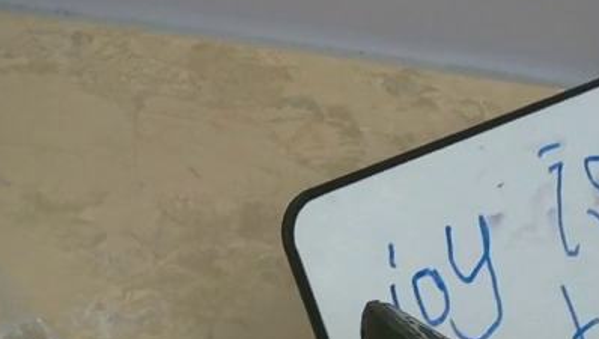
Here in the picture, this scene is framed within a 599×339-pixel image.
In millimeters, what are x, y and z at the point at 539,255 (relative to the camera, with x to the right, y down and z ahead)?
(147, 54, 427)

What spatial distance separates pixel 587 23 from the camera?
76.4 cm

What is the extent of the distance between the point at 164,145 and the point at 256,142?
0.289ft

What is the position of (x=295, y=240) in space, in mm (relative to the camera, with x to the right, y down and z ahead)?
(-3, 37, 342)

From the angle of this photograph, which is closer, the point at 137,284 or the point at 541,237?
the point at 541,237

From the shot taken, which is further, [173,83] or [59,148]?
[173,83]

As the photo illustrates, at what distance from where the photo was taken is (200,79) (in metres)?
0.66

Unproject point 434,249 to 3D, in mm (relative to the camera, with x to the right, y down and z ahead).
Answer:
(76, 47, 386)

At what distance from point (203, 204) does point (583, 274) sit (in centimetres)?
29.2

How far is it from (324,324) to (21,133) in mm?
359

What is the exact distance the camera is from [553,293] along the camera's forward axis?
42.7 centimetres

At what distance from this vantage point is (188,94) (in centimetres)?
64.1

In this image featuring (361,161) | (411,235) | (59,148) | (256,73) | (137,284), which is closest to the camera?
(411,235)

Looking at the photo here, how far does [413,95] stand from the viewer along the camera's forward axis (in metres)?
0.72

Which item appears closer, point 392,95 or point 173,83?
point 173,83

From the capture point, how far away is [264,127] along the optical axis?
635 mm

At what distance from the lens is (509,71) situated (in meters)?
0.80

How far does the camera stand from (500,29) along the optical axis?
76.3 centimetres

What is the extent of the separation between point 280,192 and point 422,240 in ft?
0.74

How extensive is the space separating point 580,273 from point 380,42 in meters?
0.39

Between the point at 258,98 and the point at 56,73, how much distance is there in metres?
0.20

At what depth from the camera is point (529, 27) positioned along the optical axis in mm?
766

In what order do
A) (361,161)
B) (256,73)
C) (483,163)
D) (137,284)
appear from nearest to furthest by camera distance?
(483,163) < (137,284) < (361,161) < (256,73)
